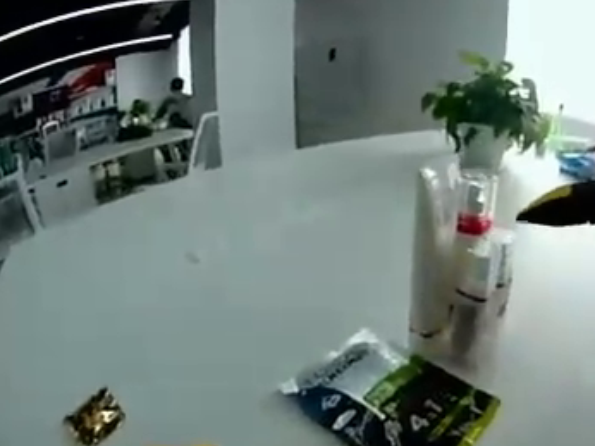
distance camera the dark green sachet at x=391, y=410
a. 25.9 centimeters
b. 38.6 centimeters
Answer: a
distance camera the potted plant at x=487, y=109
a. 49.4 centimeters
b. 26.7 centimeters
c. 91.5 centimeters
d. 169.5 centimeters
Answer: c
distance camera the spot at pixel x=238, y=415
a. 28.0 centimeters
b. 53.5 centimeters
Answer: a
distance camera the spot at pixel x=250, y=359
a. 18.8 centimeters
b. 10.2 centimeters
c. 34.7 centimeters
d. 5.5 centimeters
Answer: c
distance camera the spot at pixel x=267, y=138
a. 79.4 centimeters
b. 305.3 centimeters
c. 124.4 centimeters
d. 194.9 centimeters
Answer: b
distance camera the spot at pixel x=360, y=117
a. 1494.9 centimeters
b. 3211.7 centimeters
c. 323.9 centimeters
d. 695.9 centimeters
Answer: c
